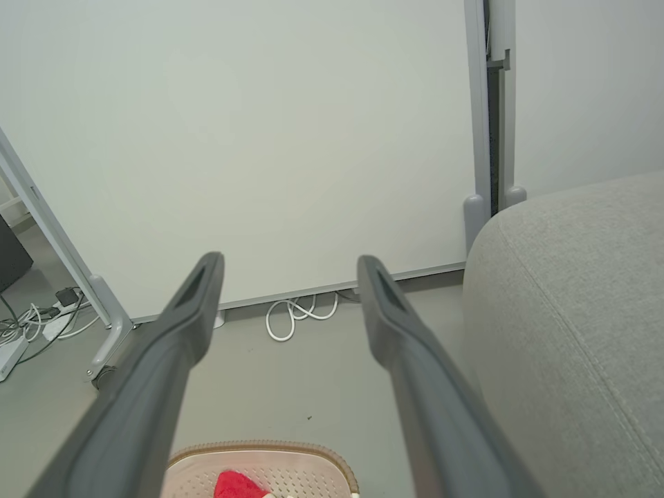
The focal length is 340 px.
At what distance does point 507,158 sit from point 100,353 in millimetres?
1045

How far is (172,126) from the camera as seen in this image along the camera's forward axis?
0.649m

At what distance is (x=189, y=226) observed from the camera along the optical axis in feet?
2.512

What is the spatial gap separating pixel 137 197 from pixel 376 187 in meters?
0.534

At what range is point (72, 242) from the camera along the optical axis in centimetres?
78.9

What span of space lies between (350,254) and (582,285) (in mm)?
521

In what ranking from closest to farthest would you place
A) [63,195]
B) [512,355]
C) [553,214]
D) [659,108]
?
[512,355] → [553,214] → [659,108] → [63,195]

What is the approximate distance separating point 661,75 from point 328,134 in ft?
1.928

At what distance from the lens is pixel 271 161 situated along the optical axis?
689mm

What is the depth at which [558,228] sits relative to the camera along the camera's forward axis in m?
0.384

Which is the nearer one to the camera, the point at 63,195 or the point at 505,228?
the point at 505,228

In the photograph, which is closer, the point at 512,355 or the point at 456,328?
the point at 512,355

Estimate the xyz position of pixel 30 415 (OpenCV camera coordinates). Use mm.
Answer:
(-782, 436, 775)

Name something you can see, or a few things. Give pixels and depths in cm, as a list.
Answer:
- power strip (2,356): 97.9 cm
- basket (261,465): 46.2 cm
- seat (614,312): 27.5 cm

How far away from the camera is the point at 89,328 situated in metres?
1.074

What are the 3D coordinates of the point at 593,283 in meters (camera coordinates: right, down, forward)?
(0.221, 0.029, 0.305)

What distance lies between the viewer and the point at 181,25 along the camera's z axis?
0.561 meters

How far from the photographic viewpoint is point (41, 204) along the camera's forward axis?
2.412 feet
